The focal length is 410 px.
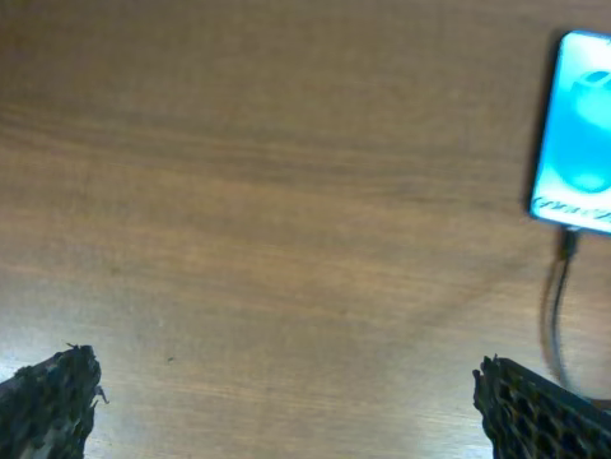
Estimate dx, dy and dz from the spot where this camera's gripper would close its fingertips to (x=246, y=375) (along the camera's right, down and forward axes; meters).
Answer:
(-0.042, 0.078, 0.221)

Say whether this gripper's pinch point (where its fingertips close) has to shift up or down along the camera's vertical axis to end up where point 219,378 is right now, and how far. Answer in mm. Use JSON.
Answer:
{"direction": "down", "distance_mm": 80}

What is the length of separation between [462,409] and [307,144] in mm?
239

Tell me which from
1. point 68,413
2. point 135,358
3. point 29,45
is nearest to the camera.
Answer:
point 68,413

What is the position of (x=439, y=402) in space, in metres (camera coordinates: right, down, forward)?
(0.103, 0.132, 0.318)

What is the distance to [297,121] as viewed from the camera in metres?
0.336

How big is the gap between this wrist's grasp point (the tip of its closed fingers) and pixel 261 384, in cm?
23.8

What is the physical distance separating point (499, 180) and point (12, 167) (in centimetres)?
39.3

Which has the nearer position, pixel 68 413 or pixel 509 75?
pixel 68 413

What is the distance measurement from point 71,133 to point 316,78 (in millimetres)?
204

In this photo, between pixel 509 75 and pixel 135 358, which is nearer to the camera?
pixel 135 358

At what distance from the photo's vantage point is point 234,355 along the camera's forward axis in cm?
31.7

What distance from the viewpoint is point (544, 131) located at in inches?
13.28

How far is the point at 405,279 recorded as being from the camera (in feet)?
1.068

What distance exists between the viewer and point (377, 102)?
339mm

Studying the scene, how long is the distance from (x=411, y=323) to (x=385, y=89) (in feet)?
0.618

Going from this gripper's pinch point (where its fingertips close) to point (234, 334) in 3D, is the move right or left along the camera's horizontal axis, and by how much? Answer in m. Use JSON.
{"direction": "left", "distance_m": 0.051}

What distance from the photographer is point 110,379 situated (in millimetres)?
313

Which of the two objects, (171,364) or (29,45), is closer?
(171,364)

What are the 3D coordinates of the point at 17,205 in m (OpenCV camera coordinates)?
(-0.231, -0.019, 0.323)

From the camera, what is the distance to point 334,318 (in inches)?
12.66

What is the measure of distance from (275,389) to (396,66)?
0.276 meters

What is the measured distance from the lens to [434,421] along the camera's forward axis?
0.316 metres

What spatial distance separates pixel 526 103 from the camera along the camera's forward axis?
1.121 ft

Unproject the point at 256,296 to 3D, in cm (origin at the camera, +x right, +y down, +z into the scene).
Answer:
(-3.8, 5.2, 32.2)

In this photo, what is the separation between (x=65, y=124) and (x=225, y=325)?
20.9cm

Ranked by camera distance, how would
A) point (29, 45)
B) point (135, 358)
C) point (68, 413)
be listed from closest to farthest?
point (68, 413)
point (135, 358)
point (29, 45)
